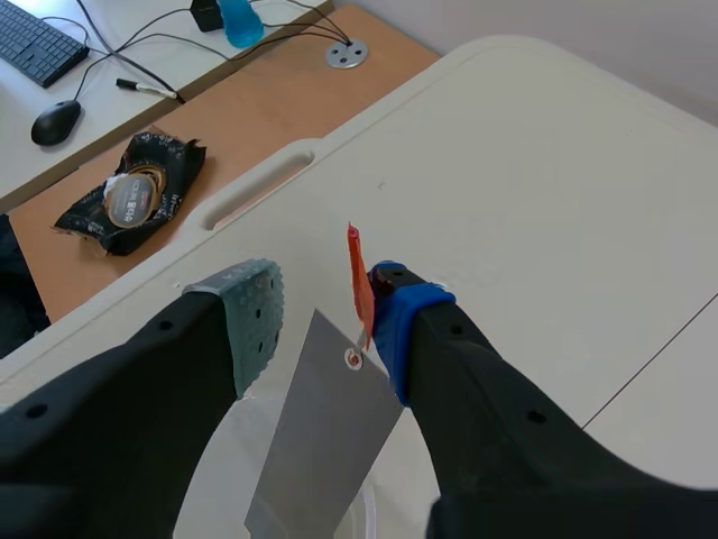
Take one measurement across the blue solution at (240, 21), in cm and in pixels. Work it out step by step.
Real span: about 6.2 cm
Opposite edges: (224, 25), (258, 17)
Span in the image = sqrt((258 - 224)^2 + (25 - 17)^2) = 35 px
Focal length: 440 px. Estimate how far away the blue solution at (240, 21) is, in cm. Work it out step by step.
Depth = focal length * real span / span in the image = 440 * 6.2 / 35 = 77.9 cm
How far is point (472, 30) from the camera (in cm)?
62.3
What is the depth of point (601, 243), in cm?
28.0
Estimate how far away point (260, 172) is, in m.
0.362
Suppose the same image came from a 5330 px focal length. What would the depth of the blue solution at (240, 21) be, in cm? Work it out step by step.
Depth = focal length * real span / span in the image = 5330 * 6.2 / 35 = 944.2 cm
